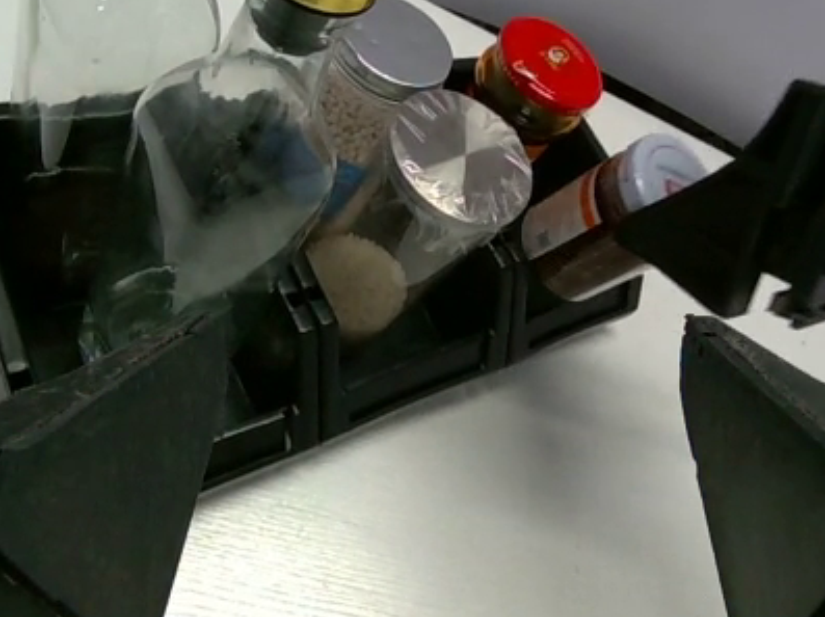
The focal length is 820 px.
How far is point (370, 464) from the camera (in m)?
0.423
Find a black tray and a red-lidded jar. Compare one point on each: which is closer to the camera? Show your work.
Black tray: pixel (298, 389), depth: about 36.2 cm
Red-lidded jar: pixel (539, 77), depth: about 43.1 cm
Comparison: 36.2 < 43.1
Closer to the camera: black tray
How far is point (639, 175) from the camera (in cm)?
38.8
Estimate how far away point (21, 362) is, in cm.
29.5
